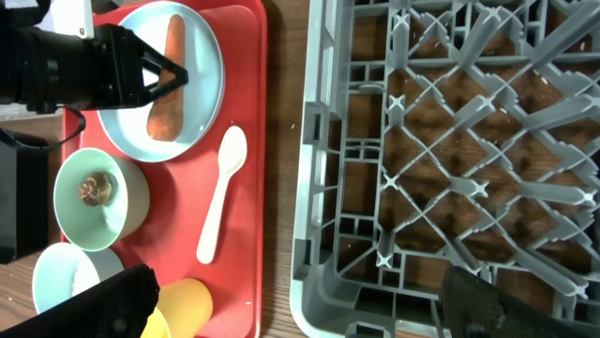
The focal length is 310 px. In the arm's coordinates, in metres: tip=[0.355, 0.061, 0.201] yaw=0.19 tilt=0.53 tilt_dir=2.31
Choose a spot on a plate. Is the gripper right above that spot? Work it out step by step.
Plate: at (202, 94)
Where the gripper would land: (360, 208)
Error right in the picture ≈ -0.178 m
Error up in the picture ≈ 0.123 m
Picture right, in the arm's axes = (cos(yaw), sin(yaw)) = (cos(0.19), sin(0.19)) = (0.982, 0.189)
Picture up, in the arm's axes = (-sin(yaw), cos(yaw)) = (-0.189, 0.982)
Move = error right × picture right + error up × picture up = -0.178 × (0.982, 0.189) + 0.123 × (-0.189, 0.982) = (-0.198, 0.087) m
Target = tip + move = (0.355, 0.061) + (-0.198, 0.087) = (0.157, 0.148) m
Length of the move = √((-0.198)² + 0.087²) = 0.216 m
Lined up (within 0.02 m)? 0.216 ≥ 0.02, so no
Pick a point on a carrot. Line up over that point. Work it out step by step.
Carrot: at (161, 118)
Where the gripper would land: (360, 208)
Error right in the picture ≈ -0.206 m
Error up in the picture ≈ 0.090 m
Picture right, in the arm's axes = (cos(yaw), sin(yaw)) = (cos(0.19), sin(0.19)) = (0.982, 0.189)
Picture up, in the arm's axes = (-sin(yaw), cos(yaw)) = (-0.189, 0.982)
Move = error right × picture right + error up × picture up = -0.206 × (0.982, 0.189) + 0.090 × (-0.189, 0.982) = (-0.219, 0.049) m
Target = tip + move = (0.355, 0.061) + (-0.219, 0.049) = (0.136, 0.110) m
Length of the move = √((-0.219)² + 0.049²) = 0.224 m
Lined up to begin with (within 0.02 m)? 0.224 ≥ 0.02, so no
